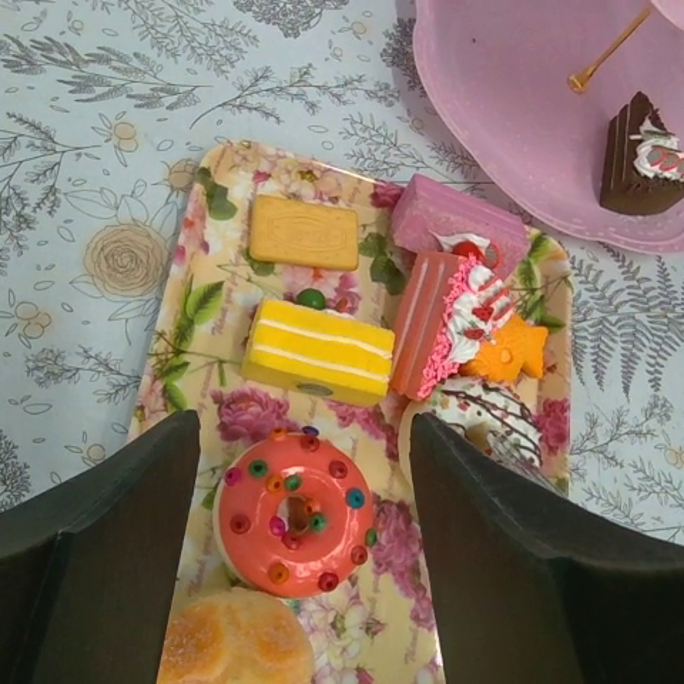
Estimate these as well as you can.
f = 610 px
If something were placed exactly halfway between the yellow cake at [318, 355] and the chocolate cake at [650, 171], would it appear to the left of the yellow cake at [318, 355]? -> No.
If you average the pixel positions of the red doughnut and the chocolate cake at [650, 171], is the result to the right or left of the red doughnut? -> Right.
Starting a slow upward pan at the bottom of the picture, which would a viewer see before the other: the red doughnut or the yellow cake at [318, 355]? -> The red doughnut.
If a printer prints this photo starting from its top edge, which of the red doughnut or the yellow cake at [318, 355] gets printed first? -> The yellow cake.
